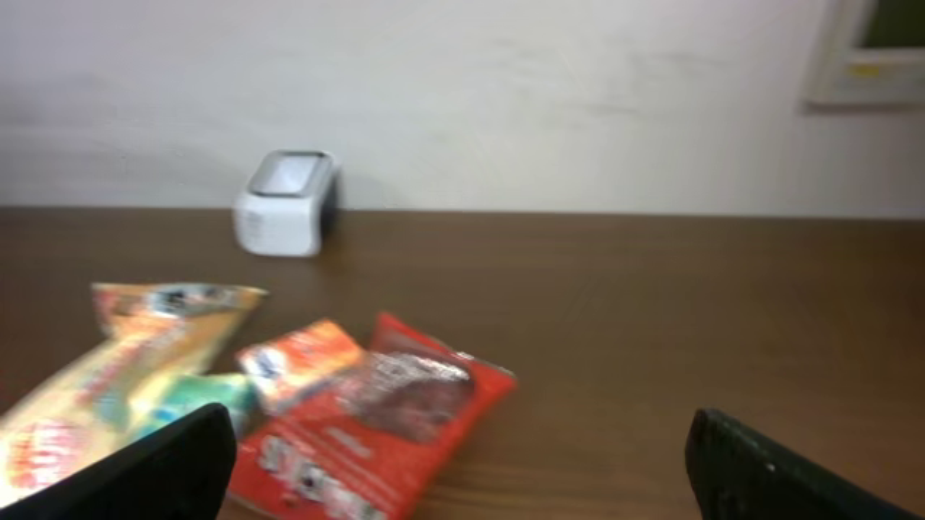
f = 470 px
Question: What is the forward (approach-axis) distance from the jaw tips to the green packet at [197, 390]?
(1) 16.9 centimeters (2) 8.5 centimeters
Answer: 1

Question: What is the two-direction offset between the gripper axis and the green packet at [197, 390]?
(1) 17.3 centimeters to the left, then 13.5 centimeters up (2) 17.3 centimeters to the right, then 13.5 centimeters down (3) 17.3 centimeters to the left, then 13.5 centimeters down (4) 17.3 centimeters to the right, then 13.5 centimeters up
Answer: 3

